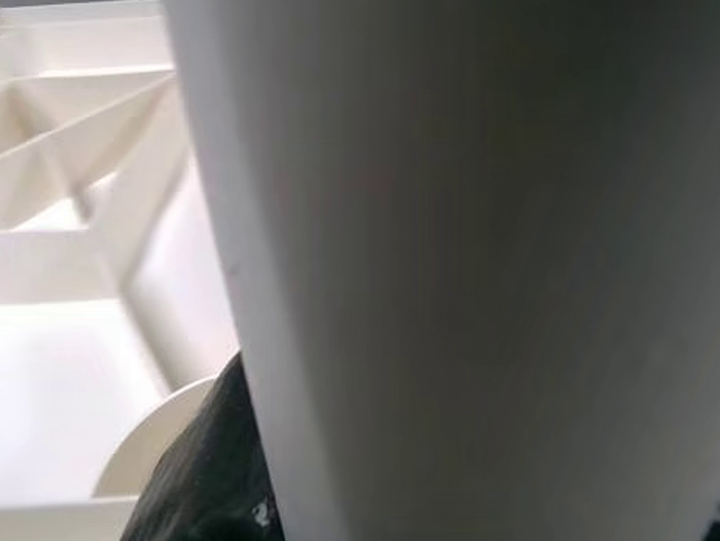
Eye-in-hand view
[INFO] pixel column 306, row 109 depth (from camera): 0.05 metres
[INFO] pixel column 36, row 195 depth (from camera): 0.32 metres
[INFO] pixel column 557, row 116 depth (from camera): 0.04 metres
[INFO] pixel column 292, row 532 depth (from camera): 0.06 metres
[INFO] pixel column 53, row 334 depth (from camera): 0.23 metres
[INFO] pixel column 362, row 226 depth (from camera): 0.05 metres
